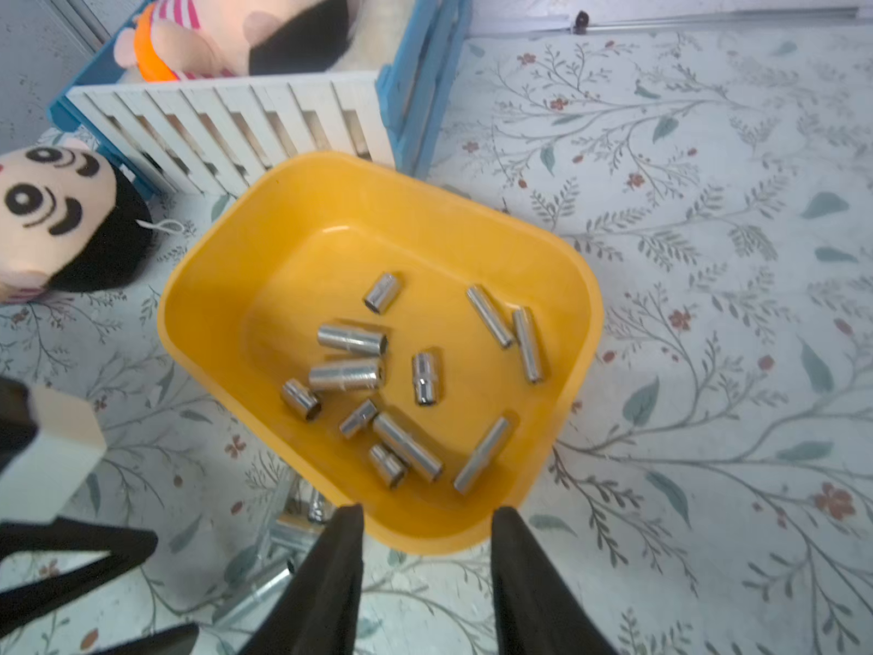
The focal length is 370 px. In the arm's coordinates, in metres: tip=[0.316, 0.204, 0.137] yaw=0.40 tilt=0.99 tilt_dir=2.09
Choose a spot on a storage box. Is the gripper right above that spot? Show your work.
Storage box: pixel (197, 137)
Spot straight below the gripper: (452, 534)
Gap right in the picture ≈ -0.205 m
Gap up in the picture ≈ 0.270 m
Picture right, in the arm's axes = (cos(yaw), sin(yaw)) = (cos(0.40), sin(0.40)) = (0.921, 0.389)
Picture up, in the arm's axes = (-sin(yaw), cos(yaw)) = (-0.389, 0.921)
Move = gap right * picture right + gap up * picture up = -0.205 * (0.921, 0.389) + 0.270 * (-0.389, 0.921) = (-0.294, 0.169) m
New position = tip + move = (0.316, 0.204) + (-0.294, 0.169) = (0.022, 0.373) m
Distance to move = sqrt((-0.294)^2 + 0.169^2) = 0.339 m
Lined up (within 0.02 m)? 0.339 >= 0.02, so no
